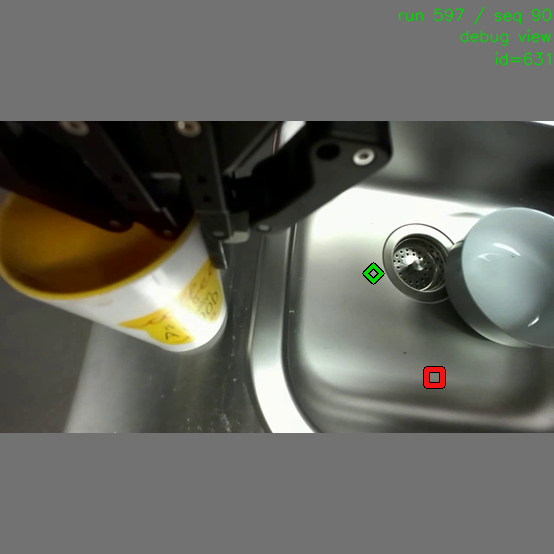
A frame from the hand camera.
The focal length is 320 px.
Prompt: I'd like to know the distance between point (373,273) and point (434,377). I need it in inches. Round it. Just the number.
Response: 6

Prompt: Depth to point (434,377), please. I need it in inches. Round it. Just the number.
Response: 16

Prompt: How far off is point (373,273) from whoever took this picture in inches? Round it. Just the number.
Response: 17

